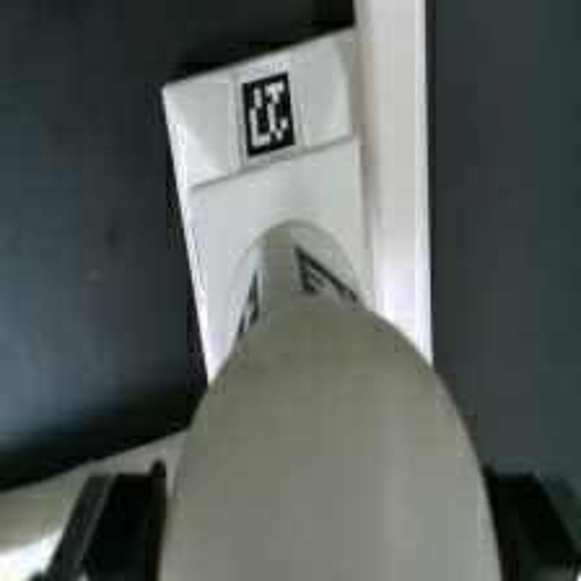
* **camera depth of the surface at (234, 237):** 5.3 in
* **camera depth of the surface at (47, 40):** 6.8 in
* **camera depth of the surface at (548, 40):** 7.6 in
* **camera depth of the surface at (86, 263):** 7.6 in
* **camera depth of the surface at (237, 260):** 5.4 in
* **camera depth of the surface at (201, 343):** 8.2 in
